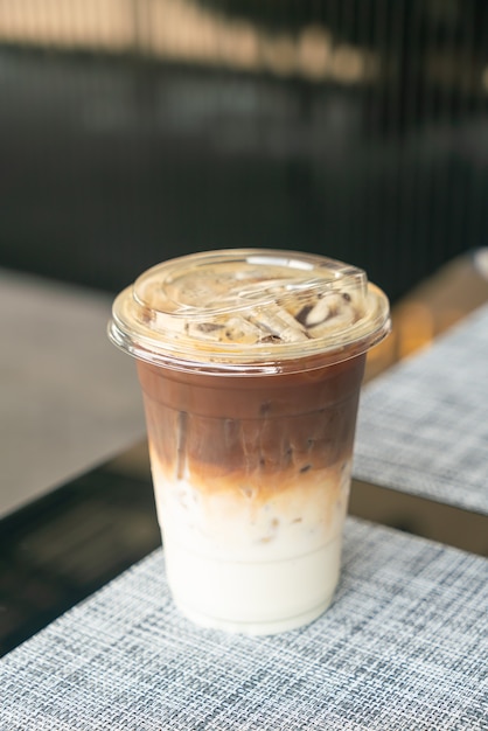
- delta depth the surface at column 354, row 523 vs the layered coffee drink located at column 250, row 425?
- 4.1 inches
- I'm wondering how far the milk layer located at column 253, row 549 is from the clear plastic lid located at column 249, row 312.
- 3.6 inches
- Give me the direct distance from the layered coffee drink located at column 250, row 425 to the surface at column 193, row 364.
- 1.3 inches
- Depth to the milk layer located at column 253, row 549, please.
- 21.0 inches
